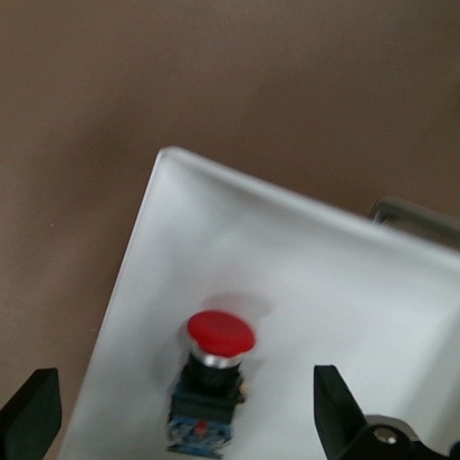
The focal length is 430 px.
the red button at pixel (219, 332) overall length: 3.9 centimetres.
